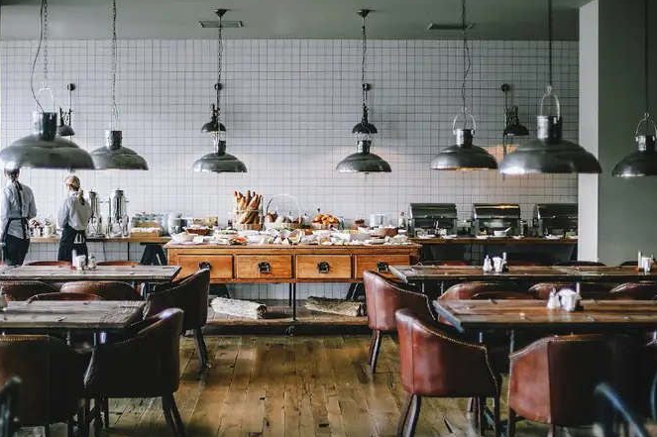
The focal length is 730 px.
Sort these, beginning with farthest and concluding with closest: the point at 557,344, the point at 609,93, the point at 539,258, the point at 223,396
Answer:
the point at 539,258 → the point at 609,93 → the point at 223,396 → the point at 557,344

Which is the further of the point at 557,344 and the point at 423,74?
the point at 423,74

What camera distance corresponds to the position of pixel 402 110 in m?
10.3

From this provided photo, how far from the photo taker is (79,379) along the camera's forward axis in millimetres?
3764

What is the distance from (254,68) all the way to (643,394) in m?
7.61

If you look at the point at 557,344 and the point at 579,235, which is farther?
the point at 579,235

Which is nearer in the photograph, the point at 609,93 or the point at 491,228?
the point at 609,93

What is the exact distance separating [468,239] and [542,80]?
2.79 metres

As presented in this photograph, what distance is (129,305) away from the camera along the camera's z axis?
15.2ft

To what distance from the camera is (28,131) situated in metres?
10.0

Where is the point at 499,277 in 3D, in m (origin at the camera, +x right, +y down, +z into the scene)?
(1.47, 0.51, 6.26)

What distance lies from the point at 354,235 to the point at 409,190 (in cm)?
242

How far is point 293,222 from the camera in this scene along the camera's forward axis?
9.95 metres

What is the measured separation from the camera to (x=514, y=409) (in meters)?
3.86

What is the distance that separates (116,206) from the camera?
382 inches

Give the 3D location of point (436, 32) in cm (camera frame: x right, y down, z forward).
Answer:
(144, -248, 972)

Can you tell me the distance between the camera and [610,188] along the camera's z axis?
772 centimetres

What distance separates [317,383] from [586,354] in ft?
8.80

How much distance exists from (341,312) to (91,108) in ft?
16.0

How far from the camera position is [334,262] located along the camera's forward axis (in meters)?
7.72

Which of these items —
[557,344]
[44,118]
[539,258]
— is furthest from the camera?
[539,258]

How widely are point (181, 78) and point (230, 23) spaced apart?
1.45 meters

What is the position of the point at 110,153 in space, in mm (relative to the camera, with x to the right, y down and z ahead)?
(-1995, -598, 6602)
